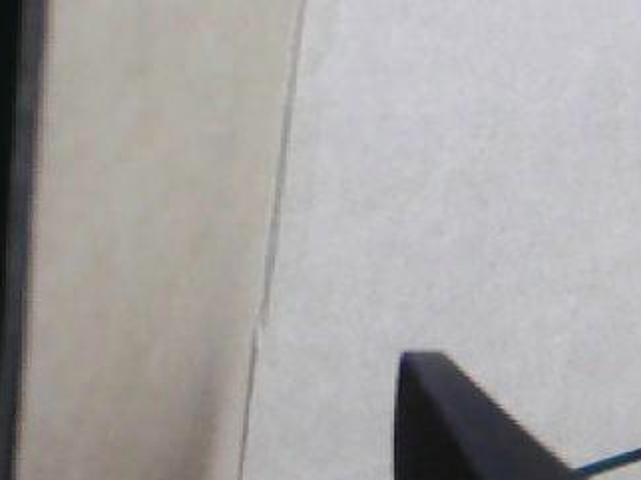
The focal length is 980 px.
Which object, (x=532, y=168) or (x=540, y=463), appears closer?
(x=540, y=463)

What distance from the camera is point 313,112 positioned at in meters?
0.167

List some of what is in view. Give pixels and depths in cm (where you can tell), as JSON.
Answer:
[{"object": "board", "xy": [552, 102], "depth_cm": 20.4}, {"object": "raised panel", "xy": [136, 243]}]

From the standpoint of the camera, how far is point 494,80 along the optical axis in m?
0.192

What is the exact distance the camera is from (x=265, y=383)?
0.177 meters

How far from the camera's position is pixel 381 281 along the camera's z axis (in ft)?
0.615

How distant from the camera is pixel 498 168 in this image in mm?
200

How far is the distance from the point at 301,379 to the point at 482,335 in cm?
4.7

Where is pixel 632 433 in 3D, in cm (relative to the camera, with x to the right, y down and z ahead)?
(7.5, 4.7, 25.4)

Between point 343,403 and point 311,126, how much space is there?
55mm

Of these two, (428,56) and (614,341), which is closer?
(428,56)

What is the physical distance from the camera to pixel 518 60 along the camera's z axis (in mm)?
194

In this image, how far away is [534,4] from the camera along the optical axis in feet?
0.633

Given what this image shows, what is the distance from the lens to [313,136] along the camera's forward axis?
0.552ft

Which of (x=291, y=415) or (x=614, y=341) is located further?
(x=614, y=341)

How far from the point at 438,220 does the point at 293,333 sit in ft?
0.124

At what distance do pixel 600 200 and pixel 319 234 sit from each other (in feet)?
0.253

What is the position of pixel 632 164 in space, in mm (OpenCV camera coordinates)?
(68, -17, 225)
